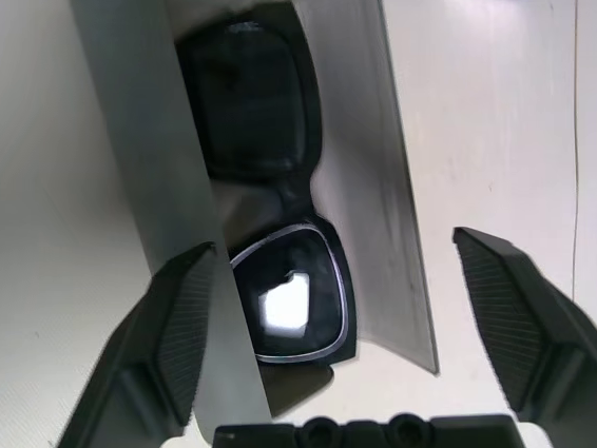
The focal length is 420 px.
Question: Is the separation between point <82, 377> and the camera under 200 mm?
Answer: yes

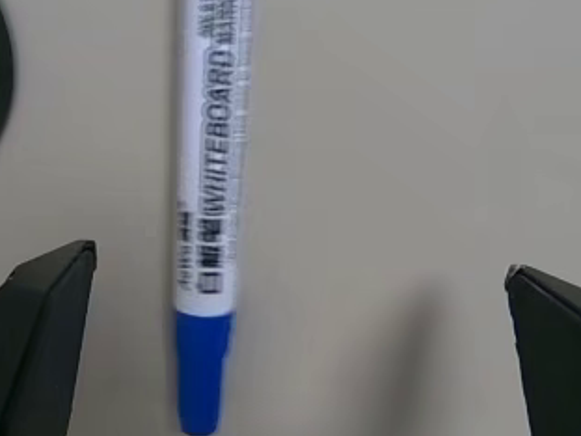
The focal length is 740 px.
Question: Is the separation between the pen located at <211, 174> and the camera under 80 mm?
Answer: no

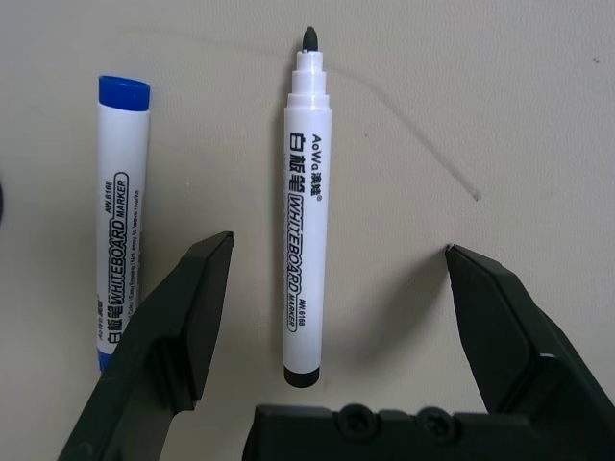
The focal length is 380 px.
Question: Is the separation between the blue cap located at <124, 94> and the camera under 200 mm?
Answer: yes

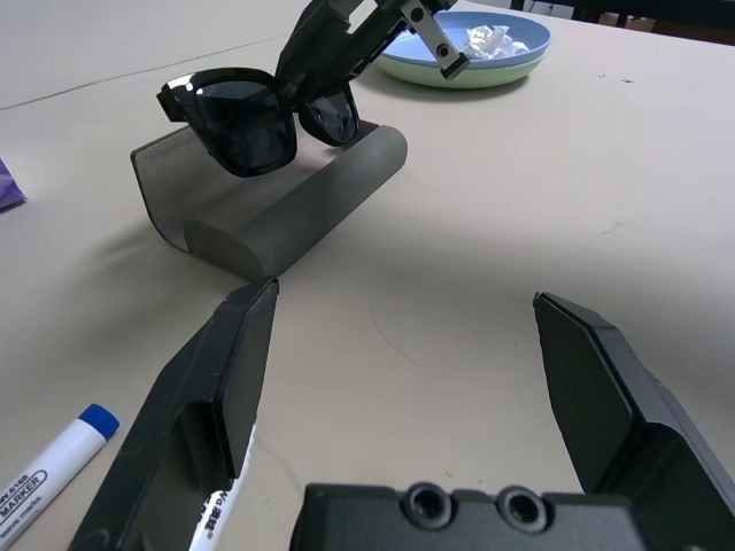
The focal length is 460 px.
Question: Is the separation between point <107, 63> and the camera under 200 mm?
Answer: no

